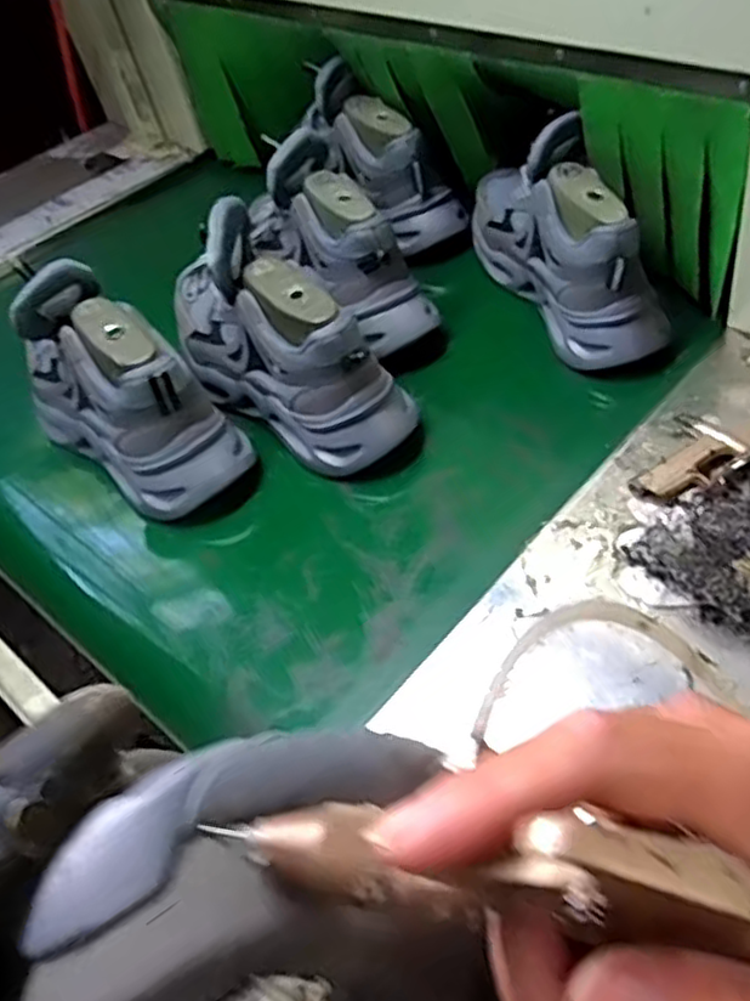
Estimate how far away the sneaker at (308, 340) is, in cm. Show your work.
Edges: (206, 224), (412, 435)
True size across the line of sight ≈ 25.4 cm
Apparent size = sqrt((412 - 206)^2 + (435 - 224)^2) = 295 px
Focal length ≈ 800 px
Depth = focal length * true size / apparent size = 800 * 25.4 / 295 = 68.9 cm
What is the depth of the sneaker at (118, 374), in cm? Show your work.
Edges: (21, 287), (211, 500)
True size across the line of sight ≈ 24.5 cm
Apparent size = sqrt((211 - 21)^2 + (500 - 287)^2) = 285 px
Depth = focal length * true size / apparent size = 800 * 24.5 / 285 = 68.8 cm
